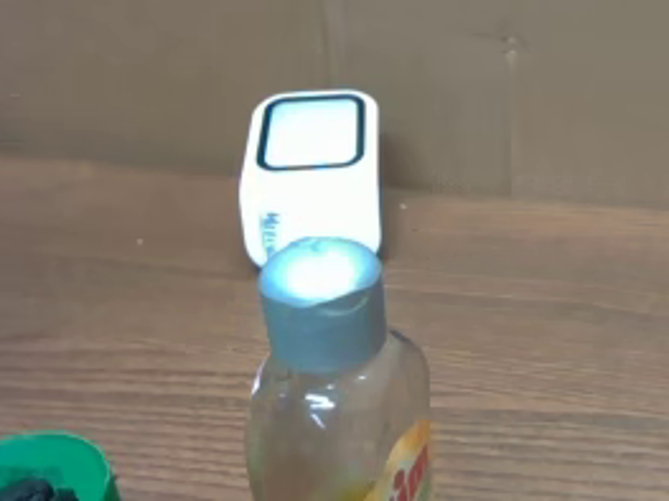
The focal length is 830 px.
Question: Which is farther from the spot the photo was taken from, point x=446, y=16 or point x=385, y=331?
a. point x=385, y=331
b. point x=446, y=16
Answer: b.

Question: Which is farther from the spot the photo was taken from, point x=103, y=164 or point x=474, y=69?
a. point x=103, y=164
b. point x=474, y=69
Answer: a.

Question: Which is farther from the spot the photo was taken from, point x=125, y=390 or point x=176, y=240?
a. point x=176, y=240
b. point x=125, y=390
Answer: a.

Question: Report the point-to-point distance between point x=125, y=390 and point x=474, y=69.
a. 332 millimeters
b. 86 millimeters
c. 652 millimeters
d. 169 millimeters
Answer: a.

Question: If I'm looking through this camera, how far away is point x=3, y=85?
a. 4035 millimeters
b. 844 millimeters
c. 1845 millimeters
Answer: b.

